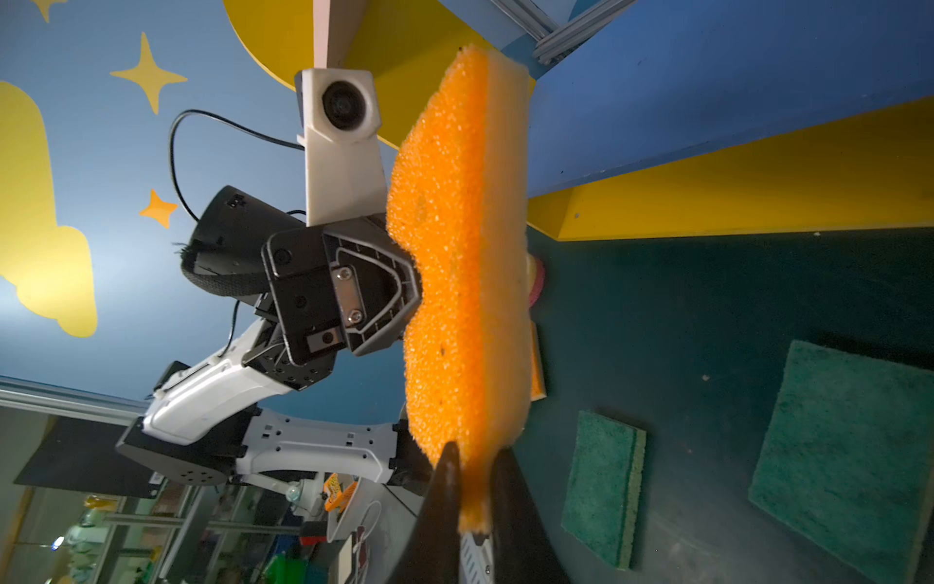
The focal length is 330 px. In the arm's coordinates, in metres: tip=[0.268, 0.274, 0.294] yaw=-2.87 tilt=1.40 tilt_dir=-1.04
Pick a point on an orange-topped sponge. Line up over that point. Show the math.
Orange-topped sponge: pixel (455, 209)
Spot straight below the gripper: (823, 537)
Gap right in the picture: about 0.038 m (as if seen from straight overhead; perspective puts the point's pixel left of the landing spot)
Gap up in the picture: about 0.044 m
Picture right, in the arm's axes = (cos(yaw), sin(yaw)) = (cos(-2.87), sin(-2.87)) = (-0.963, -0.268)
Picture up, in the arm's axes = (-sin(yaw), cos(yaw)) = (0.268, -0.963)
Move = gap right * picture right + gap up * picture up = 0.038 * (-0.963, -0.268) + 0.044 * (0.268, -0.963) = (-0.025, -0.053) m
Goal = tip + move = (0.268, 0.274) + (-0.025, -0.053) = (0.243, 0.221) m
Length of the move = sqrt((-0.025)^2 + (-0.053)^2) = 0.059 m
Lined up to begin with (within 0.02 m)? 0.059 >= 0.02, so no
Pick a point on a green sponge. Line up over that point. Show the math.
Green sponge: pixel (604, 483)
Spot straight below the gripper: (823, 537)
Gap right in the picture: about -0.147 m
Gap up in the picture: about 0.058 m
Picture right, in the arm's axes = (cos(yaw), sin(yaw)) = (cos(-2.87), sin(-2.87)) = (-0.963, -0.268)
Picture up, in the arm's axes = (-sin(yaw), cos(yaw)) = (0.268, -0.963)
Move = gap right * picture right + gap up * picture up = -0.147 * (-0.963, -0.268) + 0.058 * (0.268, -0.963) = (0.157, -0.016) m
Goal = tip + move = (0.268, 0.274) + (0.157, -0.016) = (0.425, 0.258) m
Length of the move = sqrt(0.157^2 + (-0.016)^2) = 0.158 m
Lined up to begin with (within 0.02 m)? 0.158 >= 0.02, so no
